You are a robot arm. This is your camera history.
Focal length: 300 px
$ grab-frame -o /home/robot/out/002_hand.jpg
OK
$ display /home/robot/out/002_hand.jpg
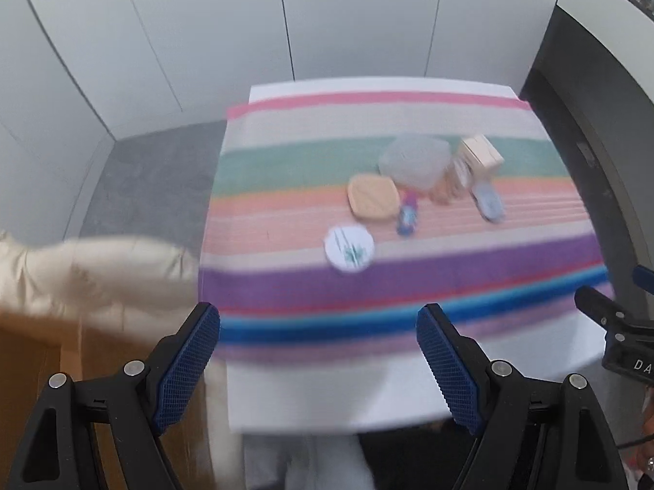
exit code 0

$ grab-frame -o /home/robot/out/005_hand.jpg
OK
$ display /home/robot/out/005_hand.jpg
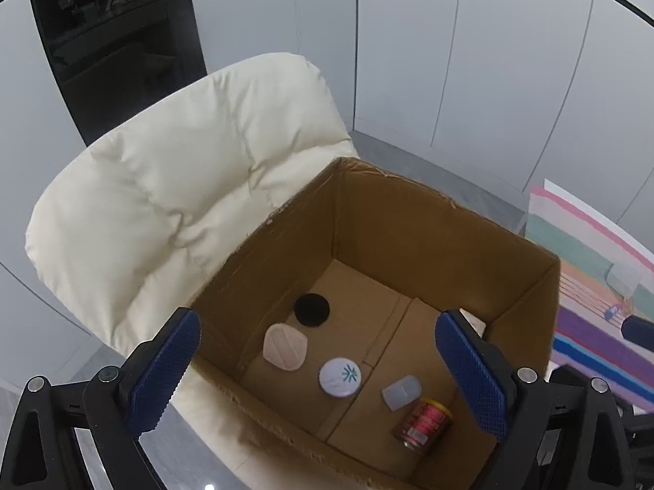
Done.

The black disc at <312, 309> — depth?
Roughly 44.0 centimetres.
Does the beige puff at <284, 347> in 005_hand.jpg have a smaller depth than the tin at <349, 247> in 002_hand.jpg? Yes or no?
No.
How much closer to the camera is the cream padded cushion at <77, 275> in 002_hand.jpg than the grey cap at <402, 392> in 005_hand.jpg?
5.8 centimetres.
